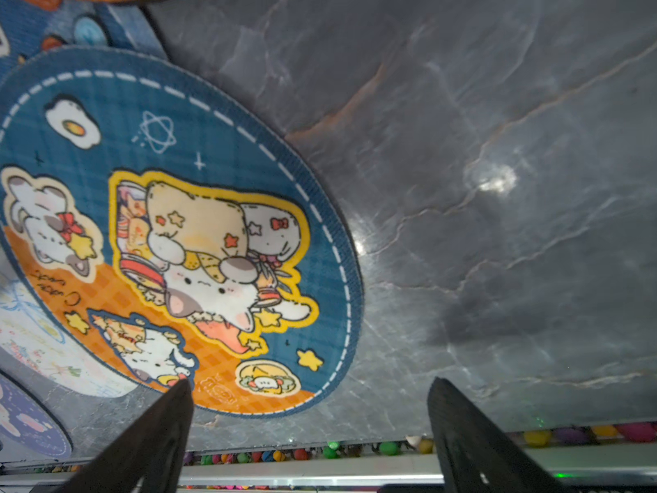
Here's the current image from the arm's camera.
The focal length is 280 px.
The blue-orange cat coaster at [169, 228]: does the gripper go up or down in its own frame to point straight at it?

up

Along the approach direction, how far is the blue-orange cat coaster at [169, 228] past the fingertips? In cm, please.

3.8

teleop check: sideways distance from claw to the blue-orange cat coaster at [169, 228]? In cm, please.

5.6 left

